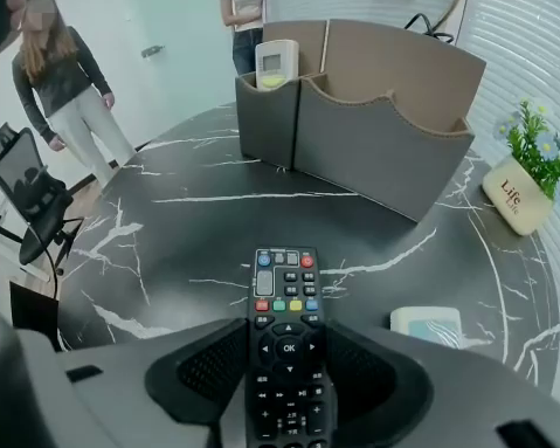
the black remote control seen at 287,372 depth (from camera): 83 mm
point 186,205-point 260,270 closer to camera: point 260,270
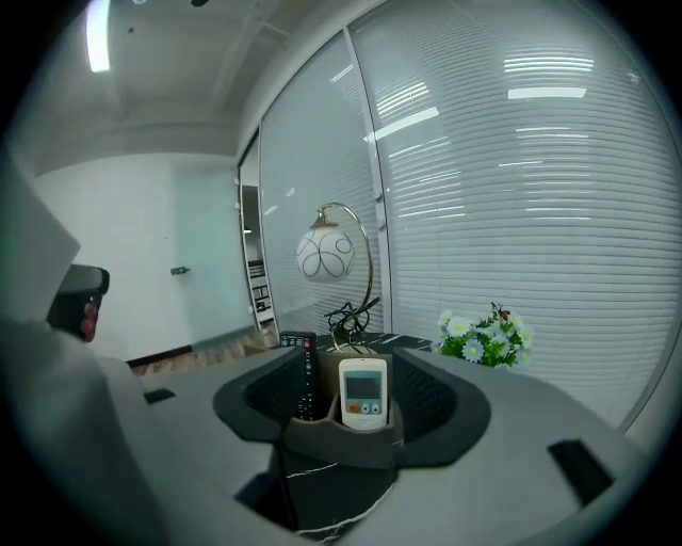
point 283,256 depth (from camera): 1051 mm
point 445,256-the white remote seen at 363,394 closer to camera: the white remote seen at 363,394
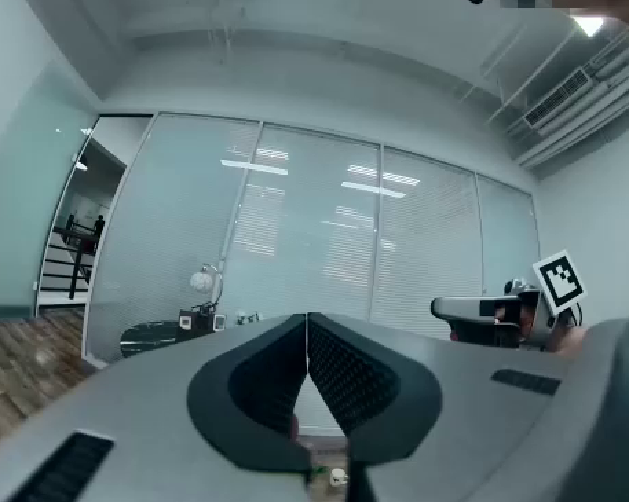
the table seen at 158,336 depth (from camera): 883 mm
